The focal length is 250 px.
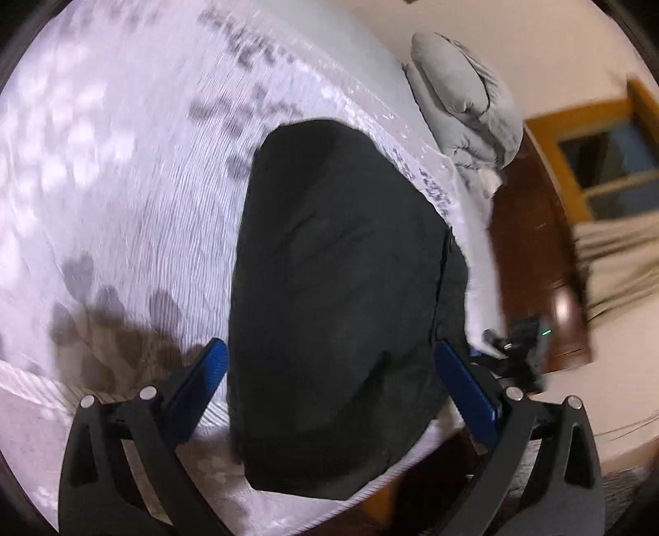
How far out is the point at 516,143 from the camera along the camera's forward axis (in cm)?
88.0

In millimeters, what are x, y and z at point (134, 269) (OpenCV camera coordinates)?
(-109, -1, 108)

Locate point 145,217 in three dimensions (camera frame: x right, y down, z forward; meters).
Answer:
(-0.110, -0.032, 0.118)

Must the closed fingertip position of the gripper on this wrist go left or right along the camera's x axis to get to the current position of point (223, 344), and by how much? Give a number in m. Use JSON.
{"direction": "left", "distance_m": 0.051}

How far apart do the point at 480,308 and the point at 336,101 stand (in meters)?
0.699

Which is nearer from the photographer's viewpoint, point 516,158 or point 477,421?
point 477,421

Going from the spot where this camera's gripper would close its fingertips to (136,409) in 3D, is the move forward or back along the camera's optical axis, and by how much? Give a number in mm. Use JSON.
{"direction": "back", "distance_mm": 78}

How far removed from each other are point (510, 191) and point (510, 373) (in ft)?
4.668

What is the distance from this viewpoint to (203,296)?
13.9 cm

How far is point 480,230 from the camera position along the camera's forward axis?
40.96 inches

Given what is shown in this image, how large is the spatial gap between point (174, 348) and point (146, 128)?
0.150 metres

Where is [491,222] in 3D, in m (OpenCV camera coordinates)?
(0.984, -0.299, 1.307)

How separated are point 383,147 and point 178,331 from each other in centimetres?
46.8

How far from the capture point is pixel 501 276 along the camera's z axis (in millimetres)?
1226

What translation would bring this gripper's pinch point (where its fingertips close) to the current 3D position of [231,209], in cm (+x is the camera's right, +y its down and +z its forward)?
(-7.1, -7.9, 3.6)

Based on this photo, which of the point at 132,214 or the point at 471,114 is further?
the point at 471,114

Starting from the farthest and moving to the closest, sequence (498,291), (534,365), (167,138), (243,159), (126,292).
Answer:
1. (498,291)
2. (534,365)
3. (243,159)
4. (167,138)
5. (126,292)

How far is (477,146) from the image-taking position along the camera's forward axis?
3.070ft

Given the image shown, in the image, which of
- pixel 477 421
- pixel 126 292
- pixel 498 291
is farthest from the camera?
pixel 498 291

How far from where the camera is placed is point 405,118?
0.671 metres

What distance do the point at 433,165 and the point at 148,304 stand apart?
31.41 inches

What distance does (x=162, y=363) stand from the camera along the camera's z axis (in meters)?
0.110

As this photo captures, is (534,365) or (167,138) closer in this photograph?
(167,138)

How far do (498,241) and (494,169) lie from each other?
0.431m

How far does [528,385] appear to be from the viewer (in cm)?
27.1

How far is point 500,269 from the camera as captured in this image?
1237 millimetres

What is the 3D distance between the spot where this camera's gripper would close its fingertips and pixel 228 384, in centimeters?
7.3
